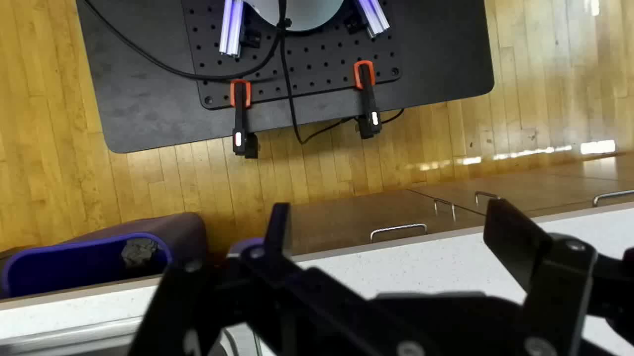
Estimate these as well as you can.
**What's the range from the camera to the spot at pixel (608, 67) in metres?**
The spot at pixel (608, 67) is at a depth of 1.46 metres.

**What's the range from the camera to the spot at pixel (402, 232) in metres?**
The spot at pixel (402, 232) is at a depth of 0.68 metres.

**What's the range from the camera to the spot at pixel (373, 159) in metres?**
The spot at pixel (373, 159) is at a depth of 1.41 metres.

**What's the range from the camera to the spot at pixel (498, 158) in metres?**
The spot at pixel (498, 158) is at a depth of 1.46 metres.

